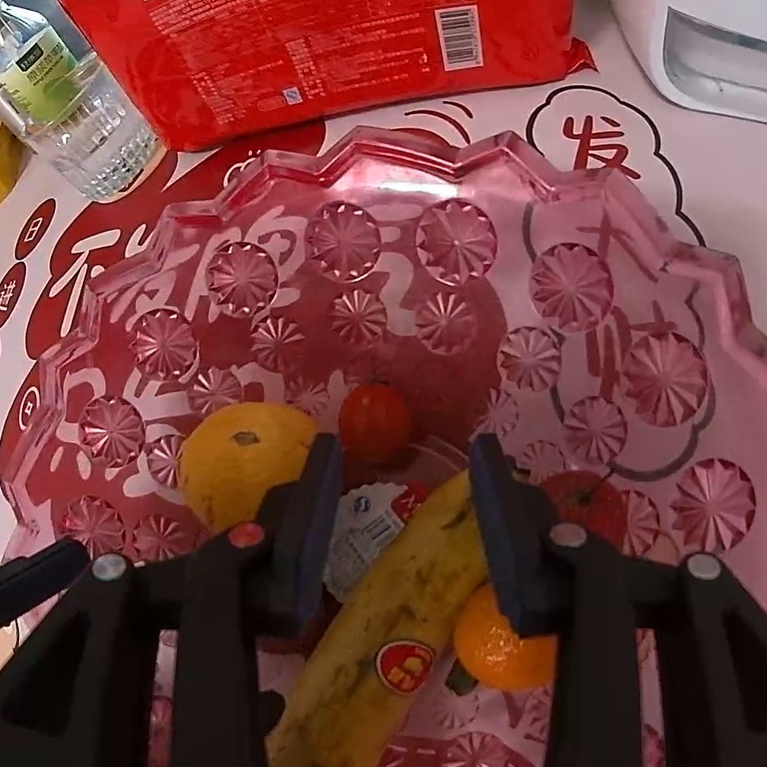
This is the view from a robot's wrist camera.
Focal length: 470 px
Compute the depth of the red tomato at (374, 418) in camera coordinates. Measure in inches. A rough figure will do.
6
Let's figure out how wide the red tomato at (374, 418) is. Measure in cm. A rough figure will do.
3
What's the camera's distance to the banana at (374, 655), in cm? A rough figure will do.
11
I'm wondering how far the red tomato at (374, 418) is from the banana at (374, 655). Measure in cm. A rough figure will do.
8
